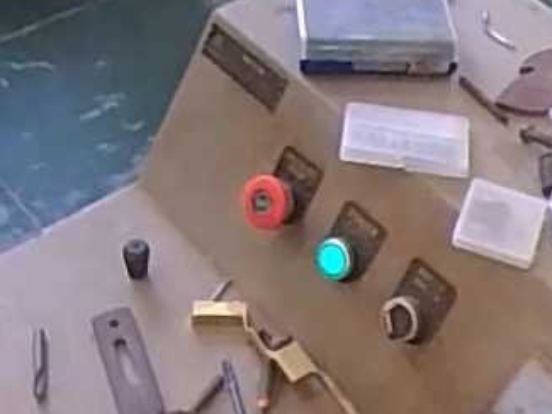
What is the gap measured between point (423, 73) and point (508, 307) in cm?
20.1

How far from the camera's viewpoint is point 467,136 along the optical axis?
2.299 feet

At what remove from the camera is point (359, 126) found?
0.702m

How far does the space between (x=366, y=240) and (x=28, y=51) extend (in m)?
1.842

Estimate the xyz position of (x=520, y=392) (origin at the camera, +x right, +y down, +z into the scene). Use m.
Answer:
(0.154, 0.117, 0.635)

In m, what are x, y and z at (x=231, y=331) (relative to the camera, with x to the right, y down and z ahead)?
(-0.033, 0.093, 0.764)

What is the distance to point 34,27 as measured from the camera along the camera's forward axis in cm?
244.2

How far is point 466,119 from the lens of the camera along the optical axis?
706 mm

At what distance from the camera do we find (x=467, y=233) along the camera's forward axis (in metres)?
0.645

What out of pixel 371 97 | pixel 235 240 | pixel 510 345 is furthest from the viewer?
pixel 235 240

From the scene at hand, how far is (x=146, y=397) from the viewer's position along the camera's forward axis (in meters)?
0.732

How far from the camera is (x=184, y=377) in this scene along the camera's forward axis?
747 mm

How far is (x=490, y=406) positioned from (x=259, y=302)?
20.3 centimetres

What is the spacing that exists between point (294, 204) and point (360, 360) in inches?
4.88

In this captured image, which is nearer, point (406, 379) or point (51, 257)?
point (406, 379)

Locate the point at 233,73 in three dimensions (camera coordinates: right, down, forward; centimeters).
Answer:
(-3.3, -10.4, 79.0)

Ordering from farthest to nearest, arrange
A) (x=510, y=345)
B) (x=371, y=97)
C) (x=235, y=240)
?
(x=235, y=240)
(x=371, y=97)
(x=510, y=345)

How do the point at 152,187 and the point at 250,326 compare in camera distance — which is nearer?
the point at 250,326

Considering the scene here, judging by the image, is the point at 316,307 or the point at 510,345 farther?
the point at 316,307

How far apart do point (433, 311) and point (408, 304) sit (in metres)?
0.018

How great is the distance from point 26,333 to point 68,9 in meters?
1.843

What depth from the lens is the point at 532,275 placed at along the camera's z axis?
0.627 meters

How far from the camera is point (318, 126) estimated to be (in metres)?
0.740
